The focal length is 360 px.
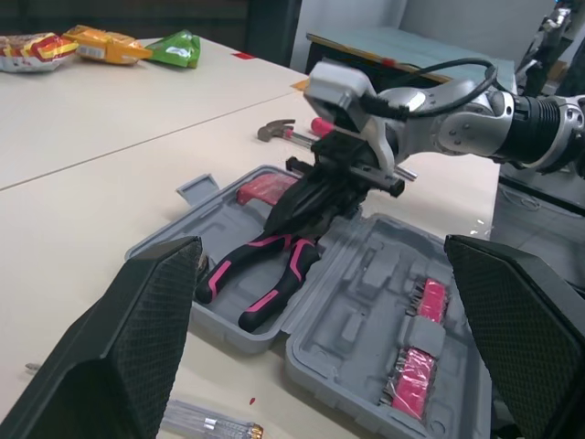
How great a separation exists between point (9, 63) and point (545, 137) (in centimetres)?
65.9

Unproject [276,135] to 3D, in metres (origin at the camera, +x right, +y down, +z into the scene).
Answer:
(-0.025, -0.118, 0.508)

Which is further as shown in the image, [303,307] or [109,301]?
[303,307]

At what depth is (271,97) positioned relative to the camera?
2.095ft

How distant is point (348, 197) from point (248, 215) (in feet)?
0.300

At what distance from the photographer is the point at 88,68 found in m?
0.585

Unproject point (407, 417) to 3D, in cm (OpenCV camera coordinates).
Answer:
(6.1, 10.7, 19.2)

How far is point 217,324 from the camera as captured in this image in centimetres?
22.5

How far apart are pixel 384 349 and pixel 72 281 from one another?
0.214 m

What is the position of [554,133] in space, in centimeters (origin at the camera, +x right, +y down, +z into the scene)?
(22.8, -7.5, 31.1)

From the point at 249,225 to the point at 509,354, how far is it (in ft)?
0.844

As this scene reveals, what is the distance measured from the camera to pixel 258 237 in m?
0.290

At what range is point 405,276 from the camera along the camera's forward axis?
299 millimetres

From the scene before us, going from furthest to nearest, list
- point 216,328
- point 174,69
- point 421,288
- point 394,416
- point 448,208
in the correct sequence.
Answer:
point 174,69, point 448,208, point 421,288, point 216,328, point 394,416

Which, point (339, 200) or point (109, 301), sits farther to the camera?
point (339, 200)

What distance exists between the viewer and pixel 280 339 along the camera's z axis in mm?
235

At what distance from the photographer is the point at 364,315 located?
10.16 inches

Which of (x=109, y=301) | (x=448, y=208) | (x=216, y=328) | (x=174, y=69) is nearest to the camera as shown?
(x=109, y=301)

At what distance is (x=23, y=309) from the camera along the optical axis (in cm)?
21.7

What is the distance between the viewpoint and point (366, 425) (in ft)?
0.640

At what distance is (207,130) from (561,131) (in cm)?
39.1
